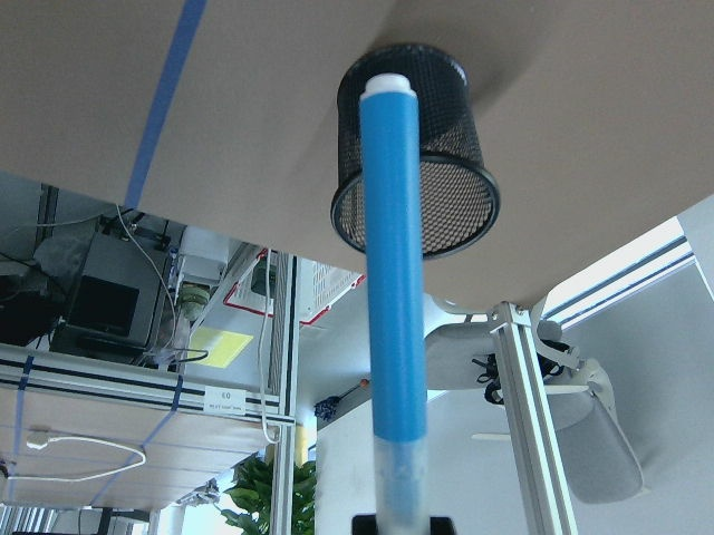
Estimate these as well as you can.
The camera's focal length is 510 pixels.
Between the surface at (531,387) and the surface at (405,276), the one lying at greater depth is the surface at (531,387).
Relative to the camera, the surface at (378,185) sits at a depth of 12.4 cm.
The surface at (216,470) is farther from the camera than the surface at (560,116) by 99.2 cm.
Seen from the camera, the surface at (333,187) lies at a depth of 40.5 cm.
The surface at (22,129) lies at roughly 34.6 cm from the camera.
The estimated distance from the surface at (531,387) to the surface at (22,129) is 48.3 cm.
